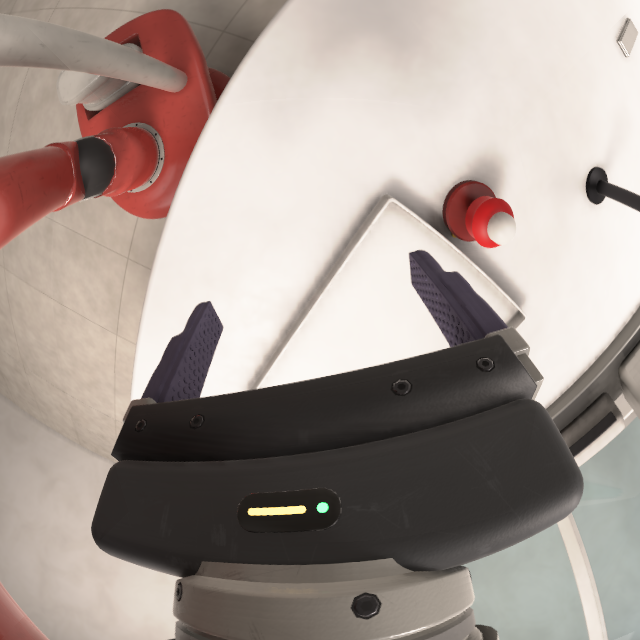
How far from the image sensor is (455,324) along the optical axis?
9.7 centimetres

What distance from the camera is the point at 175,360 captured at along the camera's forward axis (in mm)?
112

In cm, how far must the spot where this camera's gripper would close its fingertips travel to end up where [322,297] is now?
14.5

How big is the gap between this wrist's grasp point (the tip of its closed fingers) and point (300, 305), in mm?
154

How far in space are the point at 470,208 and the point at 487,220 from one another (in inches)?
0.88

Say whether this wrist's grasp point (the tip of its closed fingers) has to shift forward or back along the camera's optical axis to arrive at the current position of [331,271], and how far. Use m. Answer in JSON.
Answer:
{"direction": "forward", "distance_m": 0.122}

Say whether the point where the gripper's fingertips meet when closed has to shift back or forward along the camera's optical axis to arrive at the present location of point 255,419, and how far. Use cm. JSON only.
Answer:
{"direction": "back", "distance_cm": 9.1}

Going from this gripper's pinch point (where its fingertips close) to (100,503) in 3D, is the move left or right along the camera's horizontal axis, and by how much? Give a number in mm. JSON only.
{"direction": "left", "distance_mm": 49}

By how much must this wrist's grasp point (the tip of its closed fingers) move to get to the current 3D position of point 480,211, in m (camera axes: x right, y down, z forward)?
(0.140, -0.075, 0.048)

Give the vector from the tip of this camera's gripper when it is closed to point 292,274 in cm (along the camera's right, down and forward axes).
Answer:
(-2.2, -3.0, 13.1)

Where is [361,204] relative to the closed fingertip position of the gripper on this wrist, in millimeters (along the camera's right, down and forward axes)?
(44, -91, 92)

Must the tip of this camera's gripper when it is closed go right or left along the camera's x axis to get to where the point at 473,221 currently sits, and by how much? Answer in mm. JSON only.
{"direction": "right", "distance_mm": 136}

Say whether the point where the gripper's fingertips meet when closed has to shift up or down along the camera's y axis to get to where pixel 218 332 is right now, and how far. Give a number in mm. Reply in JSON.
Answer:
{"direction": "down", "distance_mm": 23}

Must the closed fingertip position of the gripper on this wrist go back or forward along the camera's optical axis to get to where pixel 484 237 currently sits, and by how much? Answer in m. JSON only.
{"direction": "forward", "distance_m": 0.057}

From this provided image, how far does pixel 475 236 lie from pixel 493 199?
0.038 metres

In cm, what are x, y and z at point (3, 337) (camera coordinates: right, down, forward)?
(-254.9, 14.1, 123.8)

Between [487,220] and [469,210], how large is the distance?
2.2 cm

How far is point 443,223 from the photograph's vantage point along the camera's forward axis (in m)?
0.255

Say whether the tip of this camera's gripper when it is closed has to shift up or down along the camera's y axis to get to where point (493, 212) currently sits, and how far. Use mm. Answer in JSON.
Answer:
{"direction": "up", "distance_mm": 74}

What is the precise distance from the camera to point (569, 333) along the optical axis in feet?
1.167
